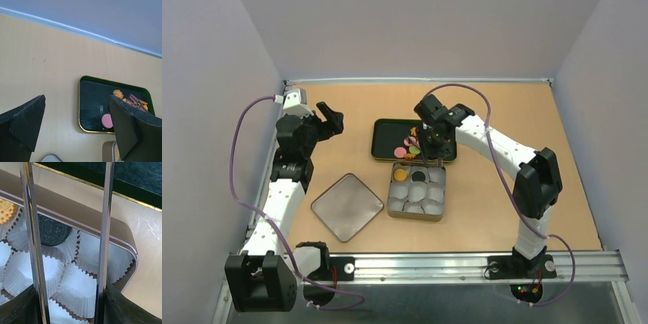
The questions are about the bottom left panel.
- For my depth test, please say which of the black cookie located at (54,231) and the spot at (33,291) is the farther object.
- The black cookie located at (54,231), I'd say.
- Judging by depth only, is the spot at (56,320) nearer to the viewer than the spot at (8,166)? Write 1 for yes and 0 for no.
- 0
- Distance to the spot at (22,210) exceeds distance to the spot at (99,233) by how much?
- The gap is 3.7 cm.
- How far off is the spot at (59,285) from whoever took this picture?
- Approximately 24.9 cm.
- Find the distance between the spot at (110,273) and the camera.
- Around 25.1 cm.
